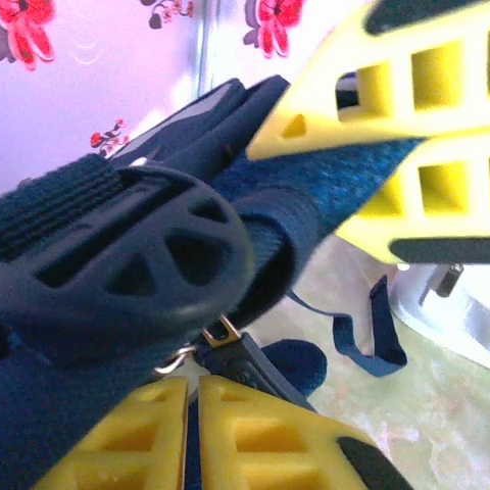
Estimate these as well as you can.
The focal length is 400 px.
[request] What side-to-side motion aligns the claw with the buckle @ [117, 260]?
[reply] left 1 cm
[request] the depth at the buckle @ [117, 260]?
[reply] 5 cm
